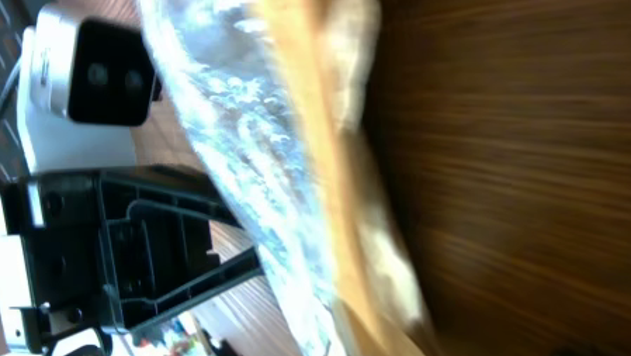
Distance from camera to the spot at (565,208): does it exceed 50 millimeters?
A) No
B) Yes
B) Yes
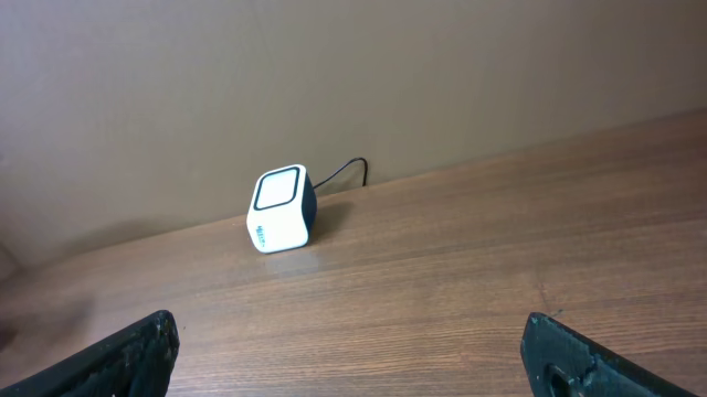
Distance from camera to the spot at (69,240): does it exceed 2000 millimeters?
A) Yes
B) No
B) No
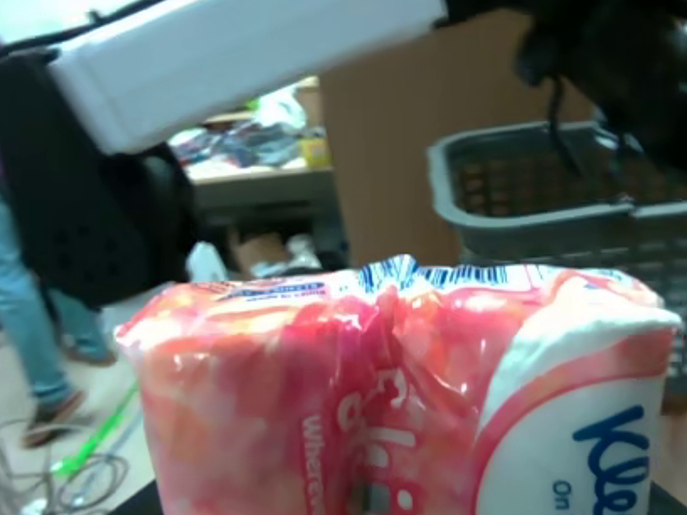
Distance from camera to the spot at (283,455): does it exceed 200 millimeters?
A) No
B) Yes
A) No
